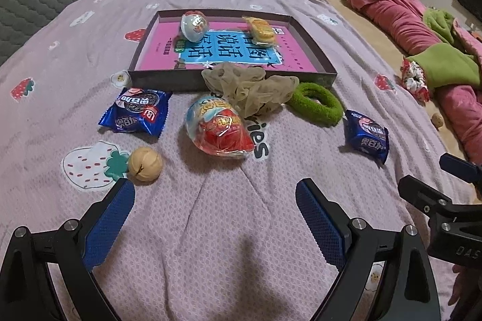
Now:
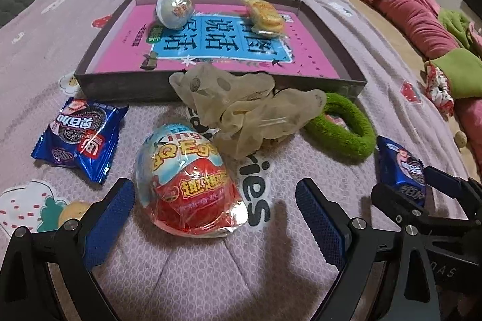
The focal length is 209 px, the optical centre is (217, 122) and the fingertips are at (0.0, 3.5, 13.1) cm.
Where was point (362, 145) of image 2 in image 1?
[331, 113]
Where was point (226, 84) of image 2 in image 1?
[238, 73]
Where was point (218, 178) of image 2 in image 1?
[236, 119]
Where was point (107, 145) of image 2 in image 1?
[160, 114]
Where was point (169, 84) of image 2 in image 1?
[200, 77]
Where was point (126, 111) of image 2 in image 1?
[170, 95]
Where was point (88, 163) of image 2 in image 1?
[148, 125]
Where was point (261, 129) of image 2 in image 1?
[258, 98]
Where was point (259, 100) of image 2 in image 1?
[257, 81]
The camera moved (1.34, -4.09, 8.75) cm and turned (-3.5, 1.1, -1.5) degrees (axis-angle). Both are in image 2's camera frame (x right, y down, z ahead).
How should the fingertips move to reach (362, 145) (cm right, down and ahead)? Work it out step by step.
Match in image 1: (331, 113)
Lens distortion: too large to triangulate
Depth by eye: about 14.0 cm
Right of the camera: about 11.9 cm
Down from the camera: about 1.9 cm
Offset = (right, down, depth) - fingertips = (11.9, 1.9, 14.0) - (0.0, 3.5, 13.1) = (11.9, -1.6, 0.9) cm
Between the fingers? no
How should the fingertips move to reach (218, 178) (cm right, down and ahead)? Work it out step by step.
Match in image 1: (236, 119)
Lens distortion: small
With the camera's turn undone = (236, 119) rotated by (3.5, -1.1, 1.5) degrees = (232, 107)
Disparity in y = 107 - 178 = -71 px
Pixels from centre = 107 - 122 = -15 px
Depth = (focal length * move down - pixels from centre * move ahead) / disparity = (209 * (-4.09) - (-15) * 8.75) / (-71) = (-854.81 - (-131.25)) / (-71) = -723.56 / (-71) = 10.2 cm
Right of the camera = (x - centre x) * depth / focal length = (218 - 217) * 10.2 / 209 = 0.0 cm
Down from the camera = (y - centre y) * depth / focal length = (178 - 122) * 10.2 / 209 = 2.7 cm
Offset = (right, down, depth) - fingertips = (0.0, 2.7, 10.2) - (0.0, 3.5, 13.1) = (0.0, -0.8, -2.9) cm
Between the fingers? maybe
